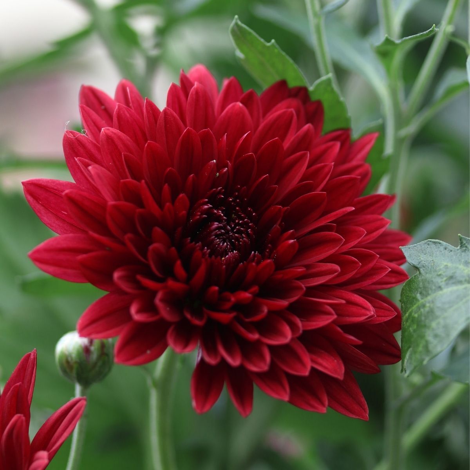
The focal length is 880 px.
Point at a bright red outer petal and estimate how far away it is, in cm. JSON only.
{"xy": [63, 255], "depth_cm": 14.2}
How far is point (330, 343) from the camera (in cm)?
14.9
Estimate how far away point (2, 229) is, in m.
0.240
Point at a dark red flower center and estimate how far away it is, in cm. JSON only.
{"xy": [223, 226], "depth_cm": 16.5}
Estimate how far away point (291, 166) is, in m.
0.160
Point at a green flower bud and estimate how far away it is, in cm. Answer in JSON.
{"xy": [84, 358], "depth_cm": 16.5}
